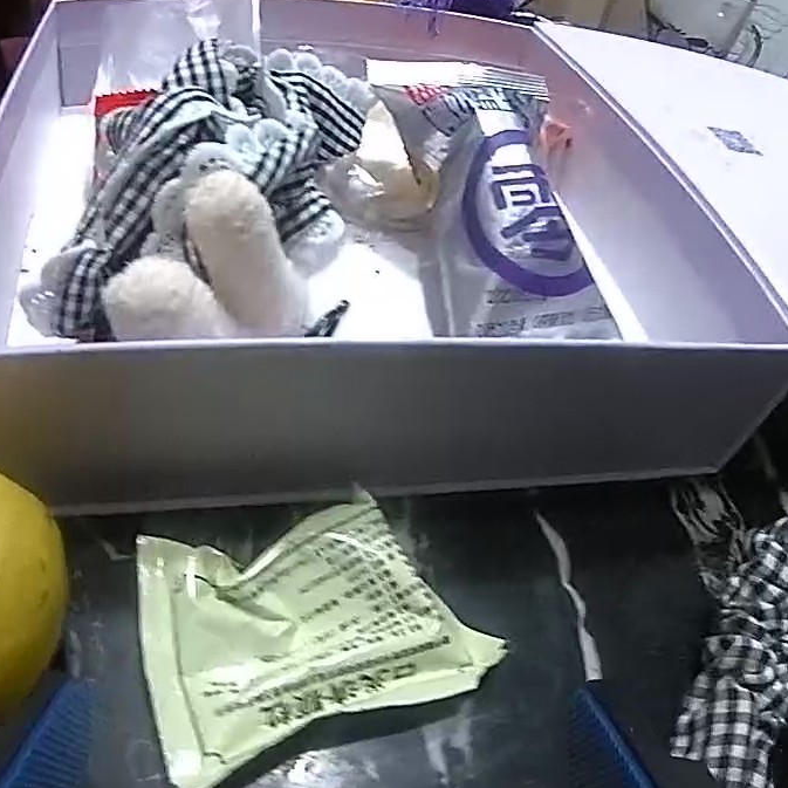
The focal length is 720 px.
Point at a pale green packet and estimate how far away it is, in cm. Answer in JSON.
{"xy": [301, 634], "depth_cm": 14.9}
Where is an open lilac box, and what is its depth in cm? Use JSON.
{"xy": [360, 399], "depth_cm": 15.2}
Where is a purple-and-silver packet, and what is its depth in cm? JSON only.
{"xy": [518, 235], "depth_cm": 19.5}
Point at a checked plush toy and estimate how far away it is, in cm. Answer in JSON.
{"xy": [196, 212], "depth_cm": 13.9}
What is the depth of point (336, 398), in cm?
15.1
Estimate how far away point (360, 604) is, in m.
0.15
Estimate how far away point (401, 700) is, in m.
0.14
